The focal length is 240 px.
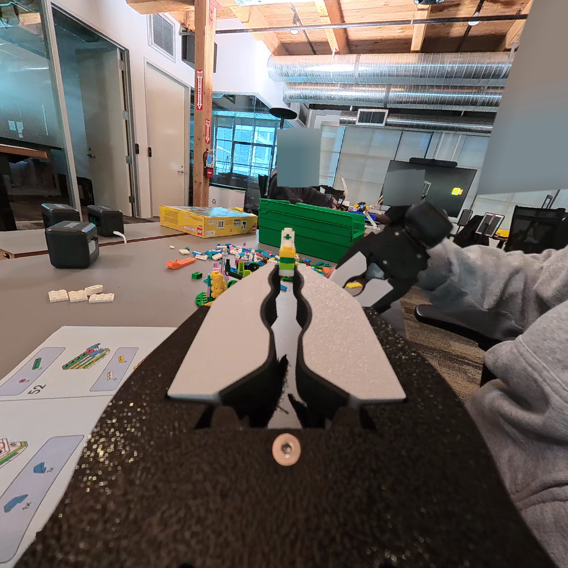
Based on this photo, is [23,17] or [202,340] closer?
[202,340]

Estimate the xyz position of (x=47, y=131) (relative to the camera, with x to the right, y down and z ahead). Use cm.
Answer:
(-293.6, -188.7, 295.4)

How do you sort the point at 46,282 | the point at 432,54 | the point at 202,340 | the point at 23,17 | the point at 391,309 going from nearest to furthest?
1. the point at 202,340
2. the point at 46,282
3. the point at 391,309
4. the point at 23,17
5. the point at 432,54

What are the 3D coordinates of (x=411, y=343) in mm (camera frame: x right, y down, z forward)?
(931, 436, 1741)

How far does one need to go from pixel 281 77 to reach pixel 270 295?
18.881ft

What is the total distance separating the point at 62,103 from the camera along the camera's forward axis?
2944mm

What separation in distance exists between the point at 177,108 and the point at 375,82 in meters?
3.556

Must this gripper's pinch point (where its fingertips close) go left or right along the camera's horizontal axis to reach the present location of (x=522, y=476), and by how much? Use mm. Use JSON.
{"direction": "right", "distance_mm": 180}

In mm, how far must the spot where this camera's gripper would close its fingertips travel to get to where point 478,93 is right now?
5835

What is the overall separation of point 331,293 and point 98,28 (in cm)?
503.8

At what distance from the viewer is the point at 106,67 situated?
3.561 meters

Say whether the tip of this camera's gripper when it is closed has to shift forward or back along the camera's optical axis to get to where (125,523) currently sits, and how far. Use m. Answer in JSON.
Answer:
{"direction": "back", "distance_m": 0.104}

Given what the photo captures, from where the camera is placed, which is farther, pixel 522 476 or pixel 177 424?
pixel 522 476

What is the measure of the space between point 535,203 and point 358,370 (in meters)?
7.231

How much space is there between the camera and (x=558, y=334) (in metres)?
0.171

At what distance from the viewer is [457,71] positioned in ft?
11.727

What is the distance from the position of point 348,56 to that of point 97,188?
4.891 metres

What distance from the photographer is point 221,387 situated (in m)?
0.065

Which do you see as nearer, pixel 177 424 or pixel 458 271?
pixel 177 424

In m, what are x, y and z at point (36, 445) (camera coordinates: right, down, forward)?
(-0.139, 0.091, 0.134)

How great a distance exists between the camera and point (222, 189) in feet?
15.055

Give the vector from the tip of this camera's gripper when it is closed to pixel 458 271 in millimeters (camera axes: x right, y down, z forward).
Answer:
(244, -8, 190)

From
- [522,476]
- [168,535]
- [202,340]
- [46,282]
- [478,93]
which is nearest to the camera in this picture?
[168,535]

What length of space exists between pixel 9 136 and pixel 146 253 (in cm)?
391.3

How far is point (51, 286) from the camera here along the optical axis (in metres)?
0.312

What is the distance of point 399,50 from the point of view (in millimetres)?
4230

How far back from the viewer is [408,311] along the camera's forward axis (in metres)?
2.260
